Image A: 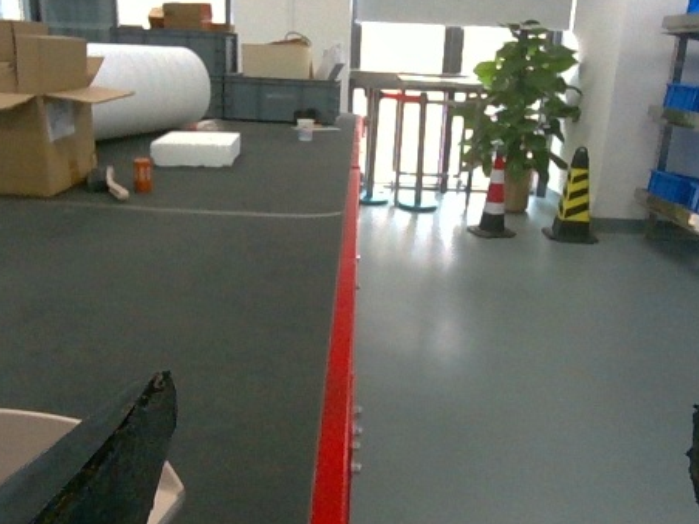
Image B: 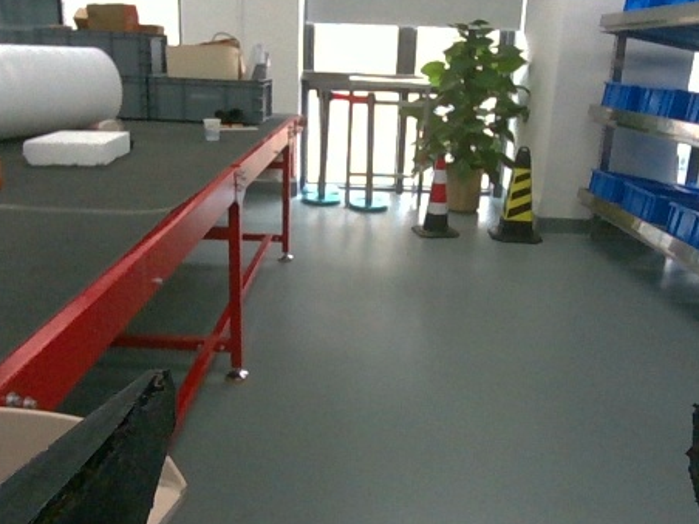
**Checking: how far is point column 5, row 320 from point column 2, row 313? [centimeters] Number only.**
2.9

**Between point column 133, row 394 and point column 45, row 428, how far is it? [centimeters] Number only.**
29.1

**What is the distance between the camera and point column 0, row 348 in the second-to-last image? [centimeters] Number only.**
80.6

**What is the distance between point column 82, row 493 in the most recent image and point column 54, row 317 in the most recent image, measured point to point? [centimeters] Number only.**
93.2

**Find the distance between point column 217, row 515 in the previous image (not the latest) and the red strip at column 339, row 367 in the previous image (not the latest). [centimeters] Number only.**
29.1

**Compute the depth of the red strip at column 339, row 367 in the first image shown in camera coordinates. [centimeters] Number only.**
80.3

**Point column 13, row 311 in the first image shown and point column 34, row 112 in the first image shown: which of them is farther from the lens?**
point column 34, row 112 in the first image shown

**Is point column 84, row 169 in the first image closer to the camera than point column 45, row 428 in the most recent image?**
No.

